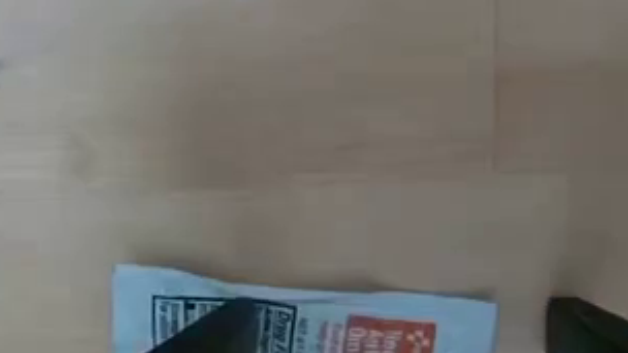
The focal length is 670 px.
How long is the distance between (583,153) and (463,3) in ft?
0.087

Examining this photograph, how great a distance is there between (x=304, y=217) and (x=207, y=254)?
0.054ft

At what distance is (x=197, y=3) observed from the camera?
8.6 centimetres

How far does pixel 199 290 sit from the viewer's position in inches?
4.12

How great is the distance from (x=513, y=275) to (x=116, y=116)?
0.062m

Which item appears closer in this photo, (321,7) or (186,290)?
(321,7)

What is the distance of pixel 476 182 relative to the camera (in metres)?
0.093

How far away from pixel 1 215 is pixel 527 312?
0.268ft

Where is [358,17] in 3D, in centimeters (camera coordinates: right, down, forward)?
(0.6, -2.0, 8.5)

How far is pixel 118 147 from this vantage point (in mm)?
96

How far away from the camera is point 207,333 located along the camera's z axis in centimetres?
8.9

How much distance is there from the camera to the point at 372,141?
0.092m

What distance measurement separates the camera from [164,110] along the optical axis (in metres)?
0.093

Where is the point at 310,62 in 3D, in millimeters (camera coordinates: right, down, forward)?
(0, -15, 88)

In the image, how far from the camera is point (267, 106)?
0.091 meters

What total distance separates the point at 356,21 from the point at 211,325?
46mm

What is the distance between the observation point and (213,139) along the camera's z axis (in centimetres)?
9.4

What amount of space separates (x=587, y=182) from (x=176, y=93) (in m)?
0.058

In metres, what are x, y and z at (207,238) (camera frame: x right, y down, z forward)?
(-0.016, 0.009, 0.101)
